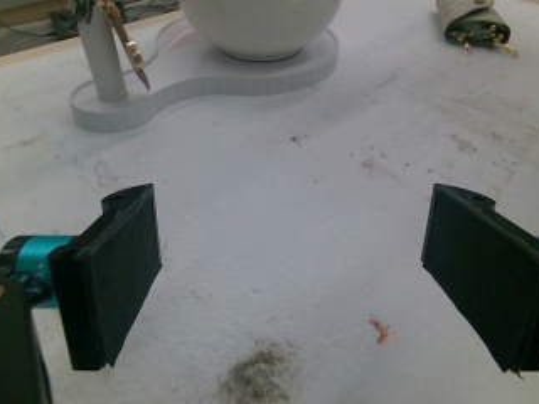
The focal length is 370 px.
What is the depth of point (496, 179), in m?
0.228
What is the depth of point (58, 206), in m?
0.199
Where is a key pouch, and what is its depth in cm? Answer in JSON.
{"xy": [469, 17], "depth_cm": 37.6}
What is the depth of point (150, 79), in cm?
27.8
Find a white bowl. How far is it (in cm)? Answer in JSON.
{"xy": [260, 29], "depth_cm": 26.5}
